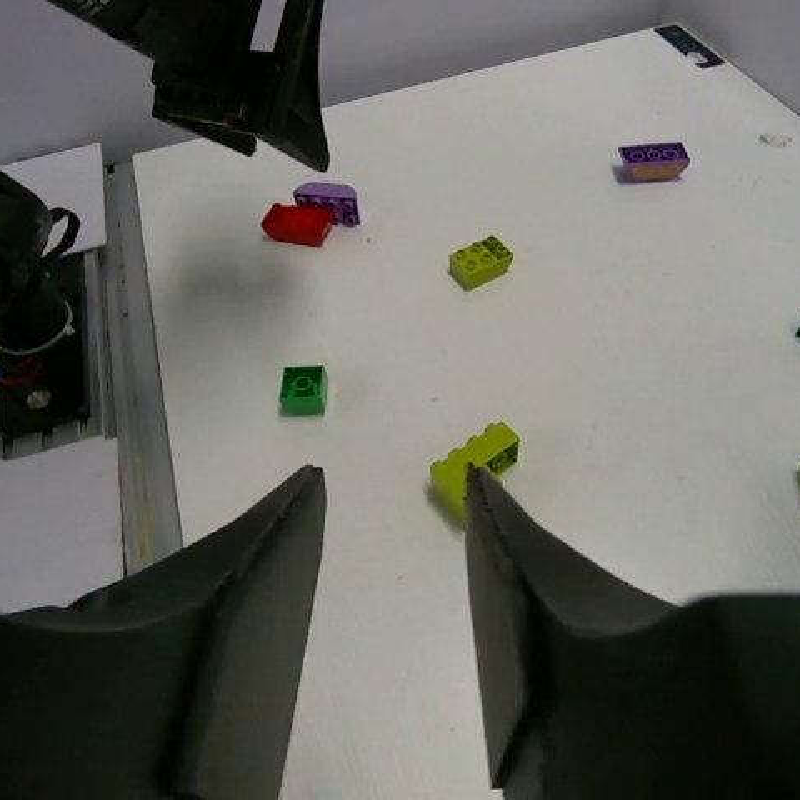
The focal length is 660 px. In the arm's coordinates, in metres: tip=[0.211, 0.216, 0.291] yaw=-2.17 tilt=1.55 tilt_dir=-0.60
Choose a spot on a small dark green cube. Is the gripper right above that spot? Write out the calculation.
Small dark green cube: at (305, 384)
Where the gripper would land: (433, 738)
Offset right in the picture ≈ -0.097 m
Offset up in the picture ≈ 0.246 m
Picture right, in the arm's axes = (cos(yaw), sin(yaw)) = (cos(-2.17), sin(-2.17)) = (-0.564, -0.826)
Picture up, in the arm's axes = (-sin(yaw), cos(yaw)) = (0.826, -0.564)
Move = offset right * picture right + offset up * picture up = -0.097 * (-0.564, -0.826) + 0.246 * (0.826, -0.564) = (0.258, -0.059) m
New position = tip + move = (0.211, 0.216) + (0.258, -0.059) = (0.469, 0.157) m
Distance to move = sqrt(0.258^2 + (-0.059)^2) = 0.265 m
Lined up (within 0.02 m)? 0.265 >= 0.02, so no
